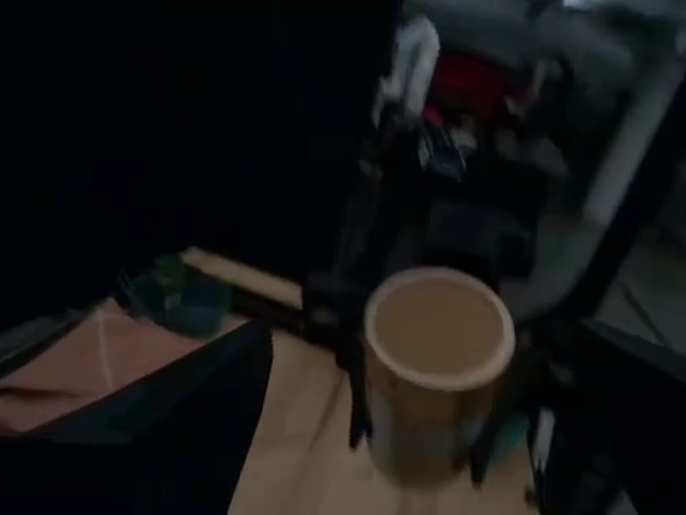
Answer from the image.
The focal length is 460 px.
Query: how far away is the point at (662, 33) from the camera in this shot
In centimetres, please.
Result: About 345.8 centimetres.
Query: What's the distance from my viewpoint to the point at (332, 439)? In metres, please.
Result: About 0.660 metres.
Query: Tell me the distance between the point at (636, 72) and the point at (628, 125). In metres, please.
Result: Roughly 0.418 metres.
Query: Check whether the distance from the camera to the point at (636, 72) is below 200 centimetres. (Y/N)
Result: N.
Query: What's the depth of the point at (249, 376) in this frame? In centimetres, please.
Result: Looks like 9.4 centimetres.
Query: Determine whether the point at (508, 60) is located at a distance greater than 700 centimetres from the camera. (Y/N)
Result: N.
